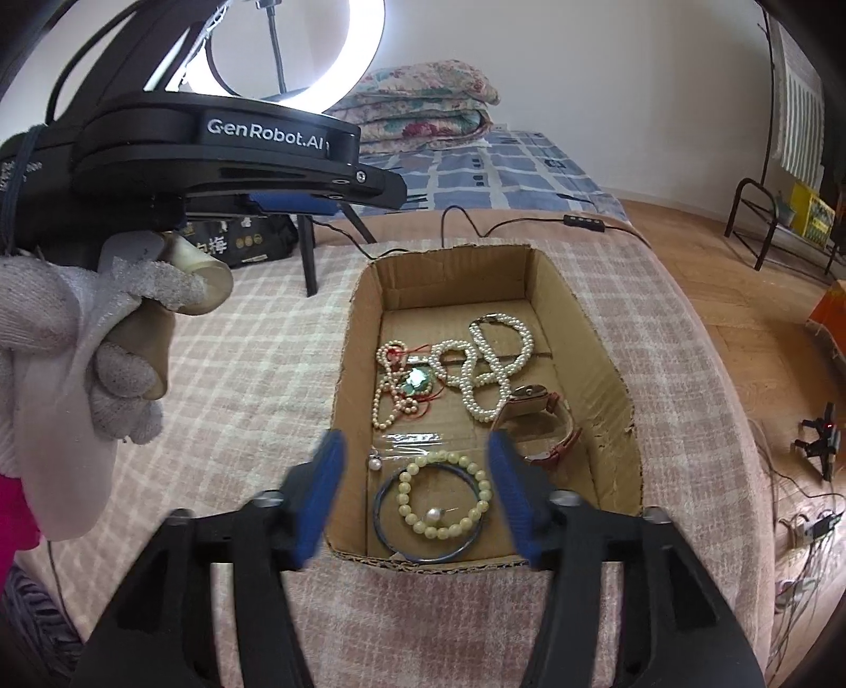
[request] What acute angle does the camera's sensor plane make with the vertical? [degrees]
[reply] 45
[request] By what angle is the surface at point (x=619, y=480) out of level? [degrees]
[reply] 88
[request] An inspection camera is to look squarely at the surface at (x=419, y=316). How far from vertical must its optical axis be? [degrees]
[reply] 3
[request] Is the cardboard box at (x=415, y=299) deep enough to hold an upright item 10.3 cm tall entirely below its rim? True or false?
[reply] False
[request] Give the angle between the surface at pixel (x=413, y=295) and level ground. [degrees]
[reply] 76
